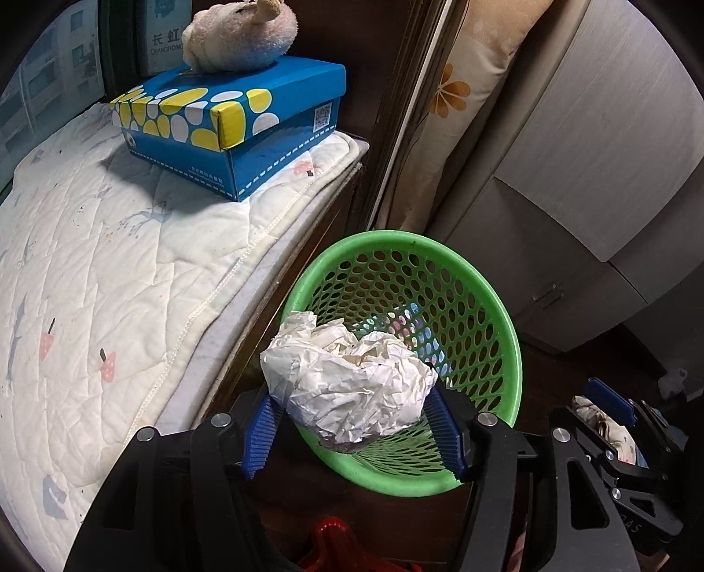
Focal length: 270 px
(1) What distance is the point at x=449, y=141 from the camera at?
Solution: 51.2 cm
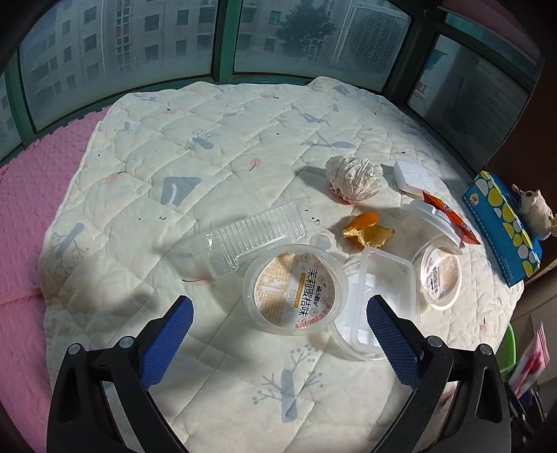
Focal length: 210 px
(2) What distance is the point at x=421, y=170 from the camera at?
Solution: 27.7 cm
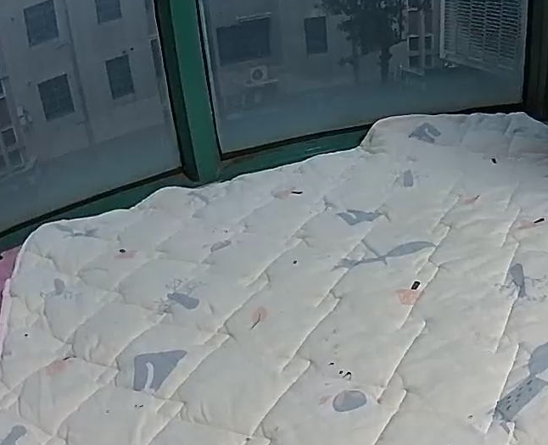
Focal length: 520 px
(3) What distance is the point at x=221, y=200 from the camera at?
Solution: 66.6 cm
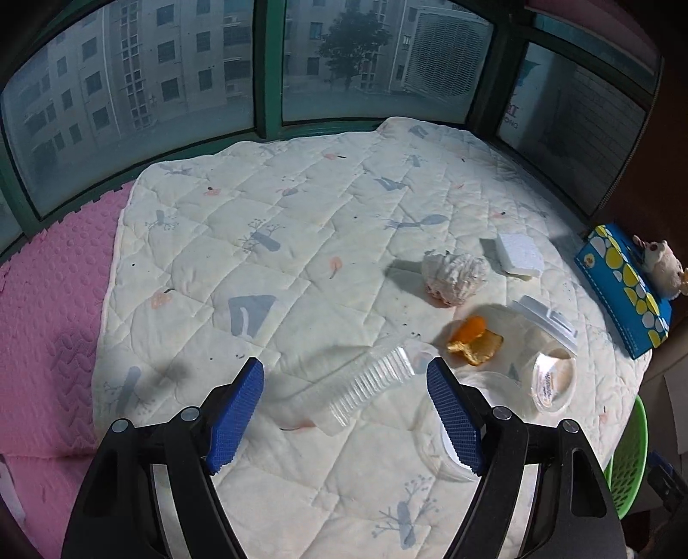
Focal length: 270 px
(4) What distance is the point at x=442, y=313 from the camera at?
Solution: 24.6 cm
